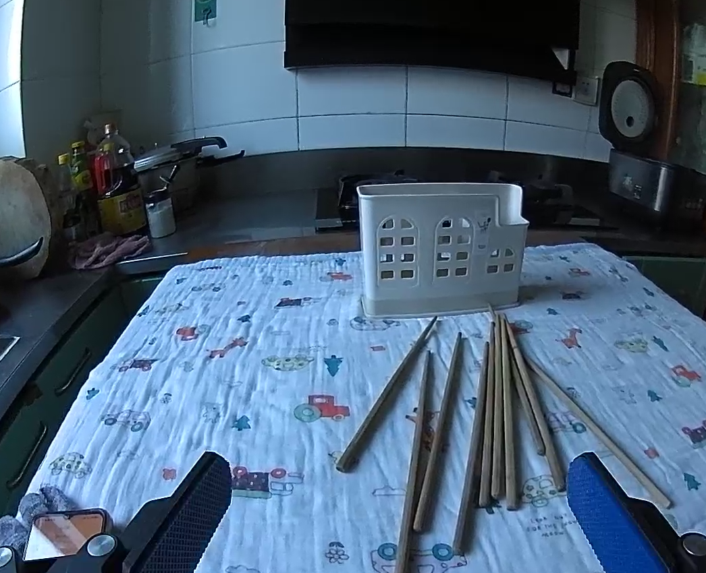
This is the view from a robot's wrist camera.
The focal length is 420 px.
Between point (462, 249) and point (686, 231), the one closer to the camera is point (462, 249).
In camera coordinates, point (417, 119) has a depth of 1220 millimetres.
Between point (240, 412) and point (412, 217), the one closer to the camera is point (240, 412).
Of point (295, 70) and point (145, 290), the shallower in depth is point (145, 290).
